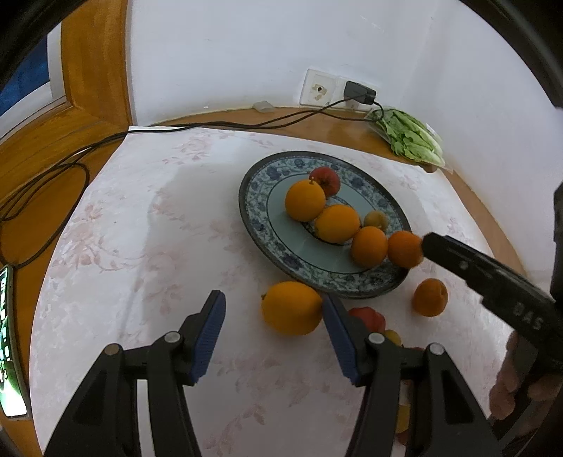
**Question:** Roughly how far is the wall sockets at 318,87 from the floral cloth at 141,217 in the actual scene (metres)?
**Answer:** 0.43

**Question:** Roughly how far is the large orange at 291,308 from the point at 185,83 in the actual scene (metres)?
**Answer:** 0.35

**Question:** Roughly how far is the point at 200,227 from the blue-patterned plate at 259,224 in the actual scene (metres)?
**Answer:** 0.05

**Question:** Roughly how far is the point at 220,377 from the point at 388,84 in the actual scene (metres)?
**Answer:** 0.73

